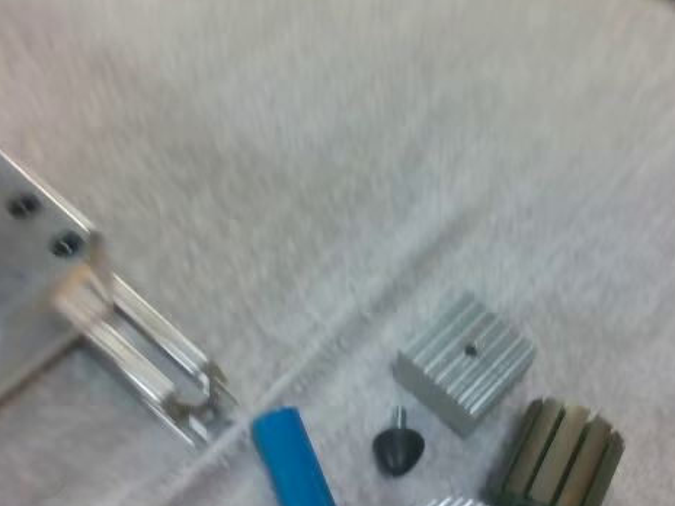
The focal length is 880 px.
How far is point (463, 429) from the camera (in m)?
0.34
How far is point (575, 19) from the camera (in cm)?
45.4
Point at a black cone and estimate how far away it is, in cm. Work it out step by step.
Position in the image: (397, 450)
Edges: (380, 472), (410, 429)
Span in pixels = √((410 − 380)² + (472 − 429)²) = 52 px
Physical span ≈ 1.9 cm
Depth = focal length × physical span ÷ span in pixels = 880 × 1.9 ÷ 52 = 32.2 cm
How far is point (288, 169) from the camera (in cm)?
38.3
